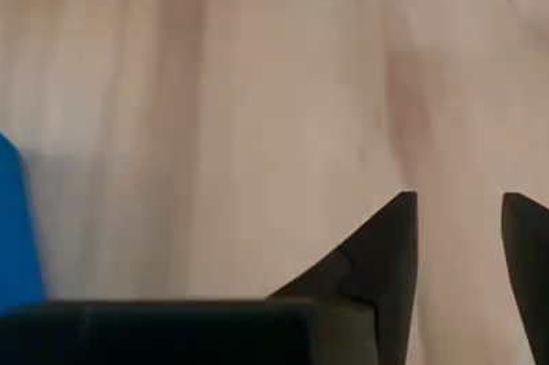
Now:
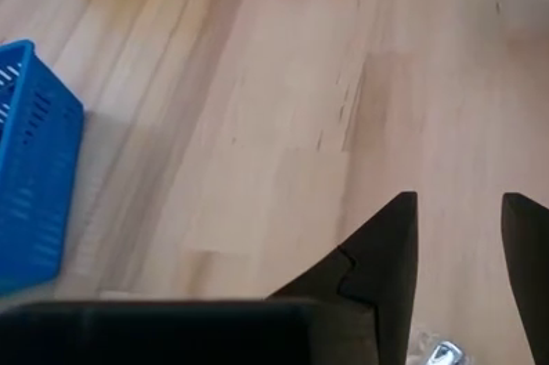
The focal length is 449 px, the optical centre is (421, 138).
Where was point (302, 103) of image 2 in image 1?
[325, 109]
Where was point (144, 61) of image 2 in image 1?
[90, 73]
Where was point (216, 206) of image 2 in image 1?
[255, 243]
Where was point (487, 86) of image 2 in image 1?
[520, 75]
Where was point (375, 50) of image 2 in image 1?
[393, 44]
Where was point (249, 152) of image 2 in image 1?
[278, 174]
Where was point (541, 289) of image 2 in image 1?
on the gripper
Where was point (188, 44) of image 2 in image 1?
[150, 48]
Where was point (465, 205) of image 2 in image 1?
hidden
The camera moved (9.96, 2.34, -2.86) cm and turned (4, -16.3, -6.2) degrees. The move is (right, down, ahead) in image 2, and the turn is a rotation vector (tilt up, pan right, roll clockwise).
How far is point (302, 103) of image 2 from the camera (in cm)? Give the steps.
Same point in image 1: (325, 109)
Lens distortion: small
With the camera's turn undone = (325, 109) rotated by (-4, 16.3, 6.2) degrees = (456, 138)
Parallax in x = 456 - 302 = 154 px
Pixels from centre = 456 - 421 = 35 px
Depth = (focal length × move right - pixels from centre × move ahead) / parallax = (449 × 9.96 - 35 × (-2.86)) / 154 = (4472.04 - (-100.1)) / 154 = 4572.14 / 154 = 29.7 cm
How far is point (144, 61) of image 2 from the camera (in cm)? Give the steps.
Same point in image 1: (90, 73)
Lens distortion: small
With the camera's turn undone = (90, 73) rotated by (-4, 16.3, 6.2) degrees = (264, 88)
Parallax in x = 264 - 144 = 120 px
Pixels from centre = 264 - 421 = -157 px
Depth = (focal length × move right - pixels from centre × move ahead) / parallax = (449 × 9.96 - (-157) × (-2.86)) / 120 = (4472.04 - 449.02) / 120 = 4023.02 / 120 = 33.5 cm
